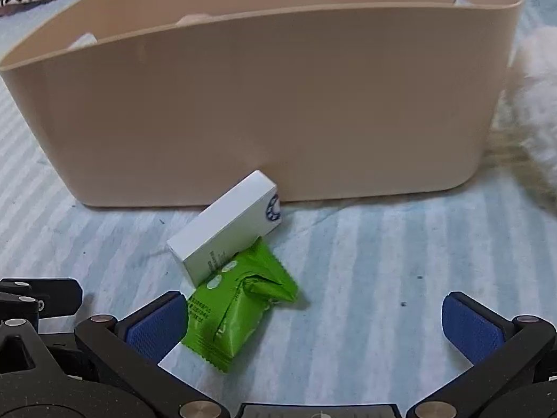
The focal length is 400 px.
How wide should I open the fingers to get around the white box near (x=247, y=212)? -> approx. 0.028 metres
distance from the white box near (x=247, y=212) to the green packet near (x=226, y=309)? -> approx. 0.047 metres
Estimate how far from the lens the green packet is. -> approx. 0.171 metres
